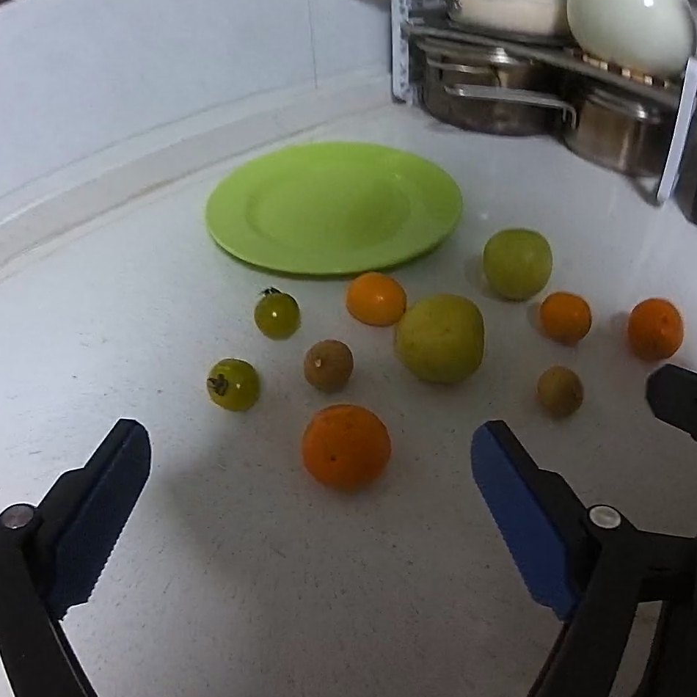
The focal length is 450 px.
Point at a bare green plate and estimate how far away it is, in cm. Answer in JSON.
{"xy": [334, 206], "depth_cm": 39.0}
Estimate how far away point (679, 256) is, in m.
0.312
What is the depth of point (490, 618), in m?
0.146
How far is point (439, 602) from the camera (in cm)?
15.6
